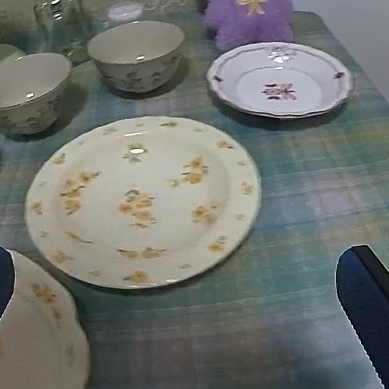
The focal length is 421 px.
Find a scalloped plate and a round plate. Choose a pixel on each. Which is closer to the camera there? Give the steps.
Scalloped plate: at (14, 381), depth ≈ 25.2 cm
Round plate: at (143, 197), depth ≈ 39.4 cm
Comparison: 25.2 < 39.4
Closer: scalloped plate
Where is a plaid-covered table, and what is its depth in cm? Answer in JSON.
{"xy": [314, 211], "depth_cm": 36.6}
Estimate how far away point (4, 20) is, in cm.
72.8
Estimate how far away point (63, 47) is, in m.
0.616
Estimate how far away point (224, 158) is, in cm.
38.8
